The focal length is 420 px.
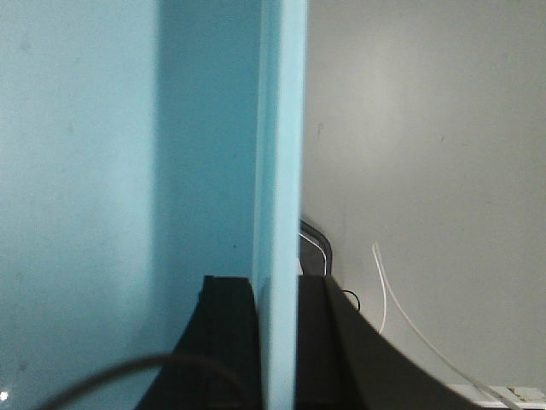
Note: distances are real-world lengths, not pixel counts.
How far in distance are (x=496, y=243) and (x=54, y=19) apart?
109.6cm

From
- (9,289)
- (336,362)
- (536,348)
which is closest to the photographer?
(336,362)

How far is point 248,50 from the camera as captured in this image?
8.25 inches

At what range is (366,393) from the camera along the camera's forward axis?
68mm

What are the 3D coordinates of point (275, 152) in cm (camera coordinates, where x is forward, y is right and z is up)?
(10.7, 0.1, 1.0)

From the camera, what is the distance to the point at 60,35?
0.617 ft

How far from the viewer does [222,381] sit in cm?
7.9

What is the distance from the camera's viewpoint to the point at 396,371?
7.6cm

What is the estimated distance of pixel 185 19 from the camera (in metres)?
0.203

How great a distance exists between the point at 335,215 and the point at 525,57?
1085 mm

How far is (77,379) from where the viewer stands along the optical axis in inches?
7.69

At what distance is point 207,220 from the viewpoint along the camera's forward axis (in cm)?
20.3

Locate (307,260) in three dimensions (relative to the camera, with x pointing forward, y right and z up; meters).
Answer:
(1.559, 0.130, -0.259)

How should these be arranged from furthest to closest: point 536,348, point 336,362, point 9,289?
point 536,348 → point 9,289 → point 336,362

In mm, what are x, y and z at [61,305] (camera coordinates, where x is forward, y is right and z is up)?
(187, -94, -51)

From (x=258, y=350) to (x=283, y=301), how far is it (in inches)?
0.45

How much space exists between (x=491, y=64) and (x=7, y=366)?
1.123 meters

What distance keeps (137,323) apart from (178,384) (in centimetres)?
13.2

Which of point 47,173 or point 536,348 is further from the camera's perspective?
point 536,348

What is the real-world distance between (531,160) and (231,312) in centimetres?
175.4

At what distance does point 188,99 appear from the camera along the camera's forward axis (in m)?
0.198
